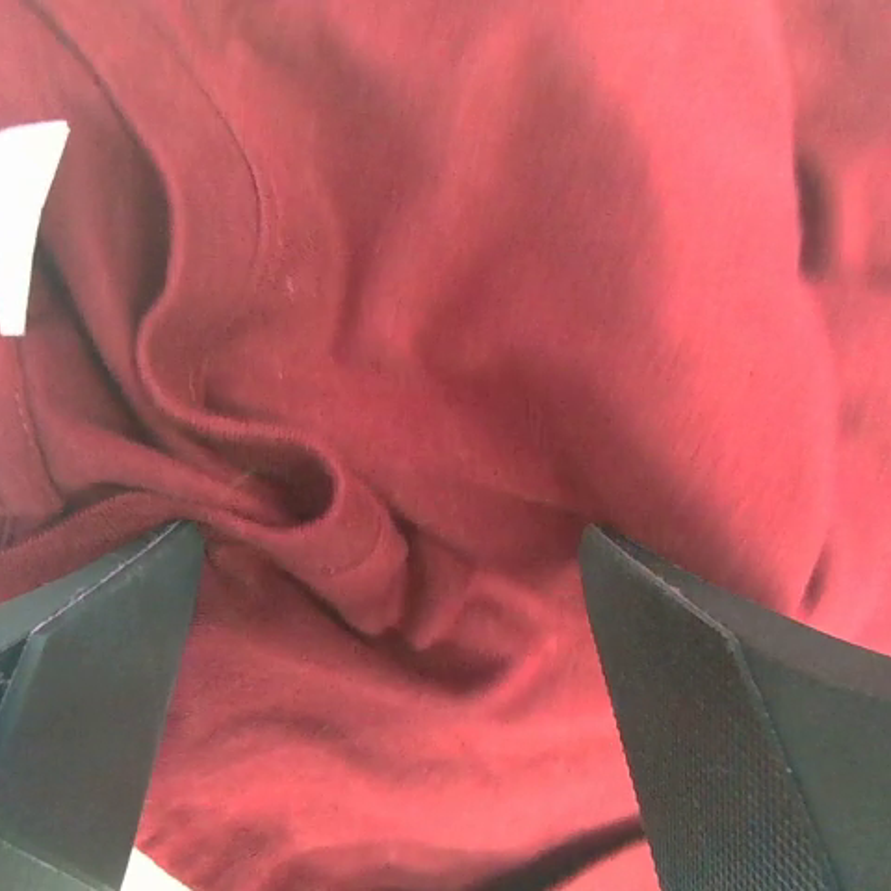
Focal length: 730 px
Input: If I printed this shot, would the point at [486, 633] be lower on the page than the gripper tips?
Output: yes
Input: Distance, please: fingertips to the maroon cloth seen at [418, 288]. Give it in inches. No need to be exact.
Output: ~2 inches
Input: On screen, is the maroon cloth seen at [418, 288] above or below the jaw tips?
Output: above
